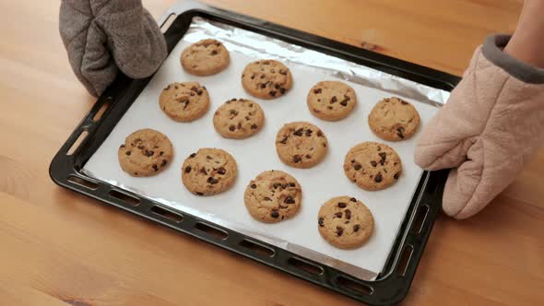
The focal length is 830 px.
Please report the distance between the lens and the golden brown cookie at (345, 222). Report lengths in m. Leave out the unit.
0.997
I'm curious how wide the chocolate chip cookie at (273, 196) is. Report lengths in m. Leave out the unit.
0.071
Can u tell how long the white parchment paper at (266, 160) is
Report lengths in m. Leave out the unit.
0.380
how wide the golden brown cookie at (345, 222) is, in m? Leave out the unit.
0.068
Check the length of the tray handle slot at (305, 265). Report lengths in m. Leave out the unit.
0.043
